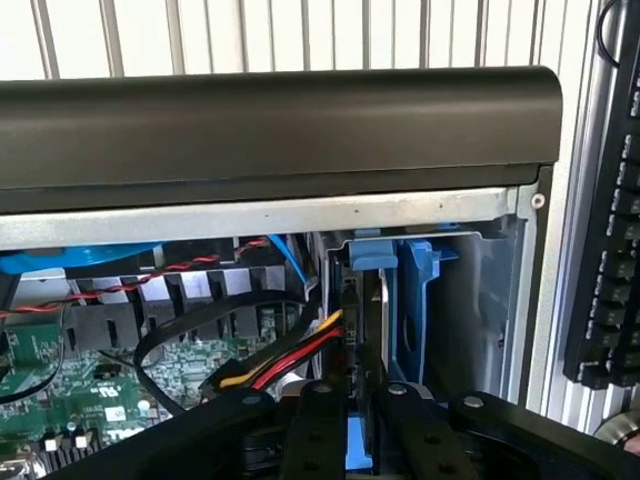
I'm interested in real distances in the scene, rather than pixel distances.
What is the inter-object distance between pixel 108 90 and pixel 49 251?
5.6 centimetres

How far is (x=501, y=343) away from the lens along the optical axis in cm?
18.0

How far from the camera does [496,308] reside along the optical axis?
187mm

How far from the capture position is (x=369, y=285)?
16.9 centimetres

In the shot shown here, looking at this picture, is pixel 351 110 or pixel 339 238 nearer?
pixel 351 110

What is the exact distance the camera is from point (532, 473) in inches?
3.43

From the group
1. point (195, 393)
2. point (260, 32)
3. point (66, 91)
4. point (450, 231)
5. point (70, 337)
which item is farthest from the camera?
point (195, 393)

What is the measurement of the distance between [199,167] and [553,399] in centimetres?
39.6

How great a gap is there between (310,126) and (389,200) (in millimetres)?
35

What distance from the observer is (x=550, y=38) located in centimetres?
30.1

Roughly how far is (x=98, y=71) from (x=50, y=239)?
0.190 metres

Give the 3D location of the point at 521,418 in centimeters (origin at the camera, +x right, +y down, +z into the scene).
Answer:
(4.3, 3.8, 9.4)

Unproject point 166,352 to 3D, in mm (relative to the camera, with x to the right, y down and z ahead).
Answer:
(-111, 81, 314)

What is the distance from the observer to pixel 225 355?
31.9 centimetres

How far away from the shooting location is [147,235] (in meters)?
0.136

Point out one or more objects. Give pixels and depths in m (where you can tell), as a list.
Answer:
- black keyboard (629, 187): 0.306 m
- disk (361, 437)

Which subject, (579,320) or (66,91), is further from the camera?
(579,320)

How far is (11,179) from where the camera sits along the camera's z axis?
0.412 feet
